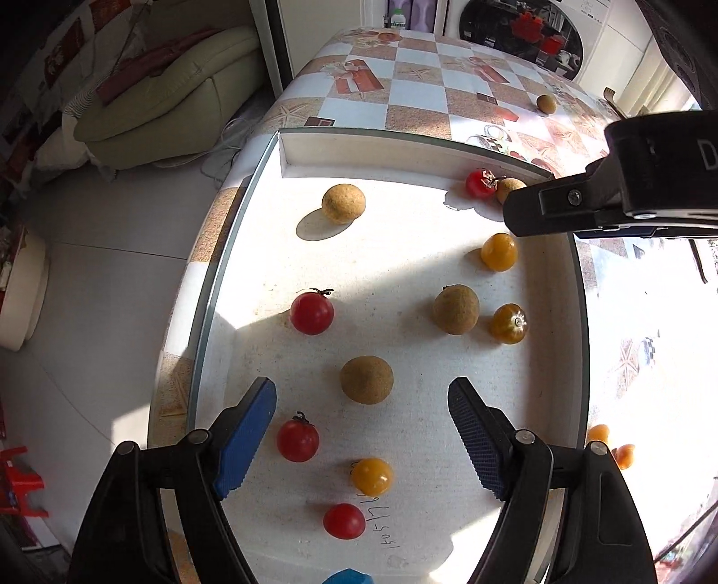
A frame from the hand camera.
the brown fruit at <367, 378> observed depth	12.7 cm
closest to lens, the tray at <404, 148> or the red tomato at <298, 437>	the red tomato
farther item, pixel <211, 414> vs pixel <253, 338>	pixel <253, 338>
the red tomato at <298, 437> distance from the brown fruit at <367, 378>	4.5 cm
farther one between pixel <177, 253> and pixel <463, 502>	pixel <177, 253>
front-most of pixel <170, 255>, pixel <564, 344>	pixel <564, 344>
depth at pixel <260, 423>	9.4 cm
